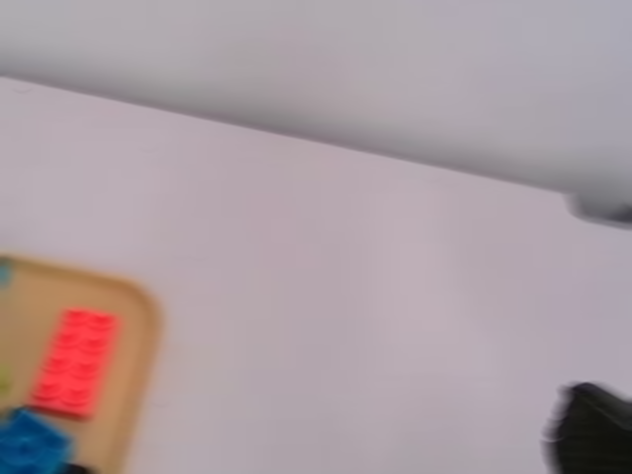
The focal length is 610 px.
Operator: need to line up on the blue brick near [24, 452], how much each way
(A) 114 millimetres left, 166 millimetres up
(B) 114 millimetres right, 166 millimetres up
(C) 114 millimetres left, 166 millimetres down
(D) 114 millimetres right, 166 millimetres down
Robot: (C) 114 millimetres left, 166 millimetres down
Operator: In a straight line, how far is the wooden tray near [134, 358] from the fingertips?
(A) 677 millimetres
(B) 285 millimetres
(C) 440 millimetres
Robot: (B) 285 millimetres
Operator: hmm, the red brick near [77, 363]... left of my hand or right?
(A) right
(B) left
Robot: (B) left
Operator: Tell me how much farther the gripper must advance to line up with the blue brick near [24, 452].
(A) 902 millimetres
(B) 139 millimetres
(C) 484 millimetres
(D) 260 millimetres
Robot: (B) 139 millimetres
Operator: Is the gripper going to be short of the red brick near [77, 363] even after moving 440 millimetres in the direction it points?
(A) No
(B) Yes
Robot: (A) No
